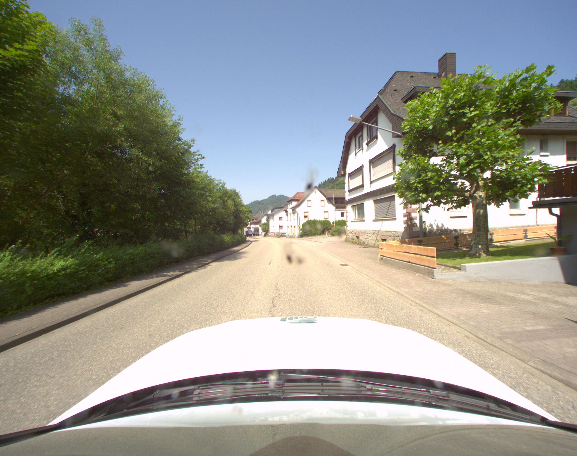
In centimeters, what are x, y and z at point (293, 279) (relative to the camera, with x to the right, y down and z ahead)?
(17, 165, 744)

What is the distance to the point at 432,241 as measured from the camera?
1039 cm

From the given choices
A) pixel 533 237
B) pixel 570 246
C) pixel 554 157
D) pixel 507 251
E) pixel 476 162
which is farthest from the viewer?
pixel 554 157

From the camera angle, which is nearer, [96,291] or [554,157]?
[96,291]

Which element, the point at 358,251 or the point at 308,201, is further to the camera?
the point at 308,201

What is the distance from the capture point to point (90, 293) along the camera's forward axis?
6660 millimetres

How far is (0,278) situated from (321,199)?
2046 inches

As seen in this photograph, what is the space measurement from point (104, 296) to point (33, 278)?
4.61ft

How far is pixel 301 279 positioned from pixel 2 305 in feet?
22.2

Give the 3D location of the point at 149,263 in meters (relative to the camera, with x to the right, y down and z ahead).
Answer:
(-5.78, 1.45, 9.68)

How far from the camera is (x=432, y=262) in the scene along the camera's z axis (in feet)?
25.5

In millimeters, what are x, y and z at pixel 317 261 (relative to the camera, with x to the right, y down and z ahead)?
(1468, 1662, 11274)

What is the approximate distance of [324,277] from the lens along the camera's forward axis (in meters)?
7.38

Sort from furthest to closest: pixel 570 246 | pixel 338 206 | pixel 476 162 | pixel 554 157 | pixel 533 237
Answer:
pixel 338 206 → pixel 554 157 → pixel 533 237 → pixel 570 246 → pixel 476 162

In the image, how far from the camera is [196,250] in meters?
14.6

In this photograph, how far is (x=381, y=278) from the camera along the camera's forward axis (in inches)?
271

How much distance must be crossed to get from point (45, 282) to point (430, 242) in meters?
13.3

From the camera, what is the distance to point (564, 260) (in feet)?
20.4

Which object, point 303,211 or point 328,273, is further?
point 303,211

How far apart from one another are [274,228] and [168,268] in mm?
69128

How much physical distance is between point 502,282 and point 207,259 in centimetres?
1337

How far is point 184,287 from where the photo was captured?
7079mm

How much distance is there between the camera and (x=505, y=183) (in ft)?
20.8
